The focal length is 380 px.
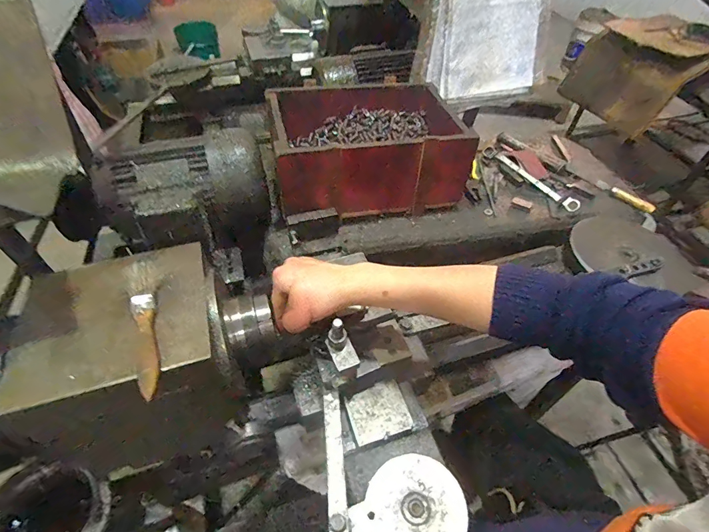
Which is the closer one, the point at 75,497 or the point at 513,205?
the point at 75,497

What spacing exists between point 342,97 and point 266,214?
0.32m

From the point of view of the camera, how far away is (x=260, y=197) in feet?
2.29

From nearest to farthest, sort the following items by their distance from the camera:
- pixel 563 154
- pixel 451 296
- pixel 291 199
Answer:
pixel 451 296, pixel 291 199, pixel 563 154

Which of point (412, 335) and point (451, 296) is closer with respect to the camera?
point (451, 296)

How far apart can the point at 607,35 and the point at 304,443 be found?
238.9 centimetres

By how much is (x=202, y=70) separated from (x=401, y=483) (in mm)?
1304

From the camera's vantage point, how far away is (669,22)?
6.210 ft

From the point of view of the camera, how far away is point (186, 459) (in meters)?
0.62

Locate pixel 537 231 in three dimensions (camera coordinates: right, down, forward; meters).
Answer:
(0.359, -0.069, 0.743)

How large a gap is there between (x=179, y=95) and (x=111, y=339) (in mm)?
1093

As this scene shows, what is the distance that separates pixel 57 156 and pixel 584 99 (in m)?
2.57

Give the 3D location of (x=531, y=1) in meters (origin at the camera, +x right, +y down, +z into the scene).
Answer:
(0.384, -0.573, 0.821)

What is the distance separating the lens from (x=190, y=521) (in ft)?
1.92

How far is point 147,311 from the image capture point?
1.215 ft

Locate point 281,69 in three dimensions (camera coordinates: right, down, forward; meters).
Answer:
(-0.214, -0.576, 1.111)

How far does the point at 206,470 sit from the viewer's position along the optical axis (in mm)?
641

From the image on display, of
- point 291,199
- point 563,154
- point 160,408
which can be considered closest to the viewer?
point 160,408

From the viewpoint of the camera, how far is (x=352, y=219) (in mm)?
755

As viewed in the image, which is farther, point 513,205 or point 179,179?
point 513,205

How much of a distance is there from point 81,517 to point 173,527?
0.404 feet

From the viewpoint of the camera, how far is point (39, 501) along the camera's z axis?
496 millimetres

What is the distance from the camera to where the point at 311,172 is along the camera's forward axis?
72.4 cm
